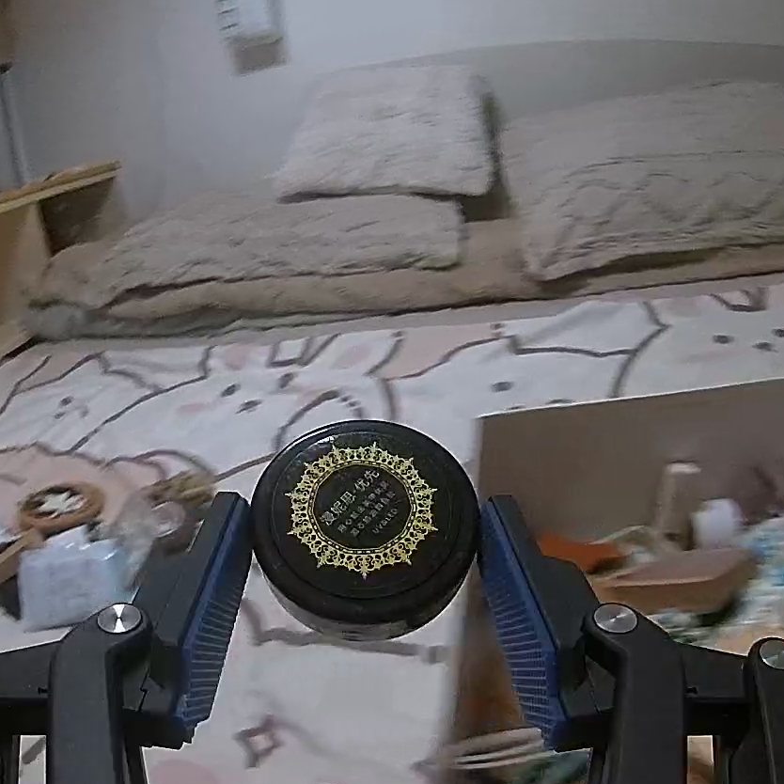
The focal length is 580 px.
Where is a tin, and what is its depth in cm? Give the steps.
Pixel: (364, 529)
Opposite edges: (252, 535), (478, 524)
Apparent size = sqrt((478 - 252)**2 + (535 - 524)**2) = 226 px
True size ~ 4.5 cm
Depth = focal length * true size / apparent size = 580 * 4.5 / 226 = 11.5 cm
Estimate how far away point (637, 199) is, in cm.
78.3
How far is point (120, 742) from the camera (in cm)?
5.2
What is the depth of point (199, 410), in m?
0.69
